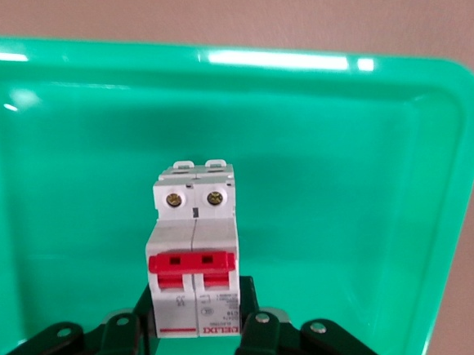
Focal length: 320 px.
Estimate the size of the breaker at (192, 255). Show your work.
True size ≈ 8.9 cm
Opposite edges: (189, 161), (195, 336)
Apparent size = √((195 − 189)² + (336 − 161)²) = 175 px
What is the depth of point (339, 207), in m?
0.221
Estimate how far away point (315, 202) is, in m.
0.221
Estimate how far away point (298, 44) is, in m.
0.193
